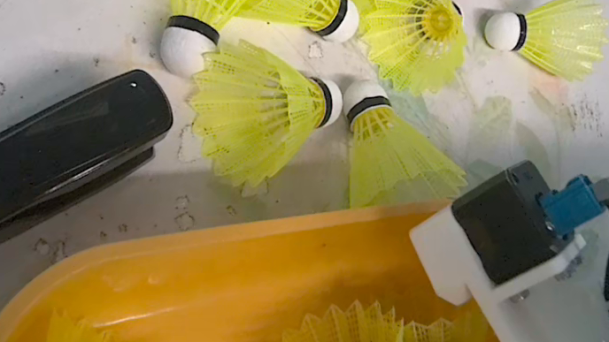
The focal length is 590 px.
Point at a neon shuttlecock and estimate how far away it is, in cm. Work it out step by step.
Position in the image: (557, 35)
Edge pixels: (540, 6), (557, 75)
Span in pixels = sqrt((557 - 540)^2 + (75 - 6)^2) = 71 px
Real span: about 5.0 cm
Depth = focal length * real span / span in pixels = 590 * 5.0 / 71 = 41.5 cm
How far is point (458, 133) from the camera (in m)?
0.398
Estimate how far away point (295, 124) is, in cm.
27.0
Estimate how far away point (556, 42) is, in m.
0.435
